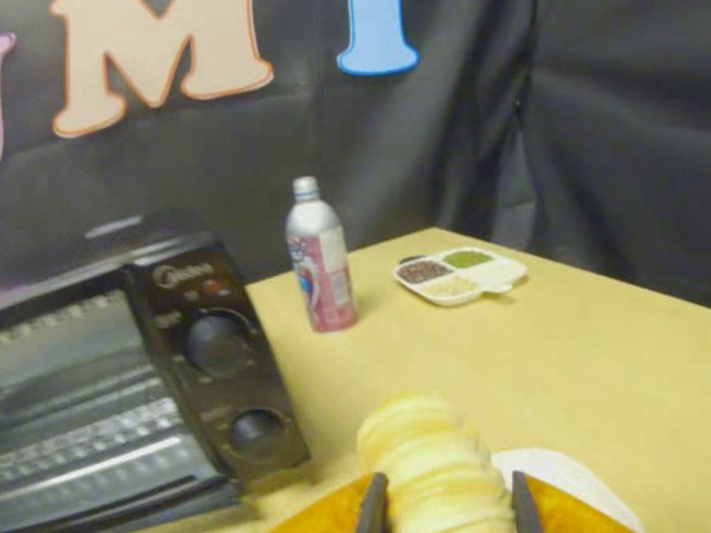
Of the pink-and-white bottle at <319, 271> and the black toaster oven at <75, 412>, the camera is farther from the pink-and-white bottle.
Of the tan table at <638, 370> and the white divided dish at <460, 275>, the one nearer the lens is the tan table.
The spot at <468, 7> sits 0.777 meters from the camera.
